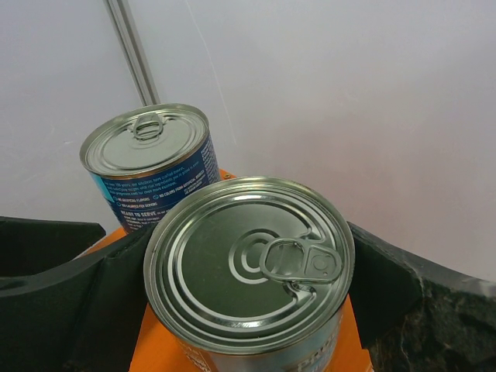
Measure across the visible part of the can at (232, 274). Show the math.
Physical size ≈ 7.6 cm
Opposite edges: (144, 274), (352, 274)
Apparent size = 352 − 144 = 208 px
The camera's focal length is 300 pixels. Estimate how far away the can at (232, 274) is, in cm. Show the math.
Depth = focal length × physical size / apparent size = 300 × 7.6 / 208 = 11.0 cm
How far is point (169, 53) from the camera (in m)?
0.548
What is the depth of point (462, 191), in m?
0.354
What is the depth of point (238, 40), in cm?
43.1
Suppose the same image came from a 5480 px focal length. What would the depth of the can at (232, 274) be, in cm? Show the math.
Depth = focal length × physical size / apparent size = 5480 × 7.6 / 208 = 200.2 cm
